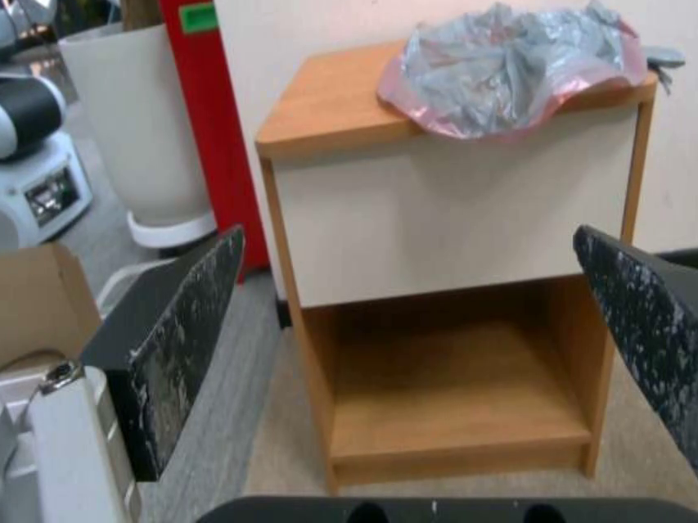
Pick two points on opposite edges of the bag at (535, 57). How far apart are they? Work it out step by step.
Physical span ≈ 25.7 cm
Endpoints: (390, 104), (630, 28)
Span in the image = √((630 - 390)² + (104 - 28)²) = 252 px
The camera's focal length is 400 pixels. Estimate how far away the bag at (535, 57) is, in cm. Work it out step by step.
Distance from the camera = focal length · physical span / span in the image = 400 · 25.7 / 252 = 40.8 cm
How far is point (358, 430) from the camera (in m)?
0.600
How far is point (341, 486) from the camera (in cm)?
61.2
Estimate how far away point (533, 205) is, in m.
0.414
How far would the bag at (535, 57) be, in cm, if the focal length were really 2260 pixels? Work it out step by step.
Distance from the camera = focal length · physical span / span in the image = 2260 · 25.7 / 252 = 230.5 cm
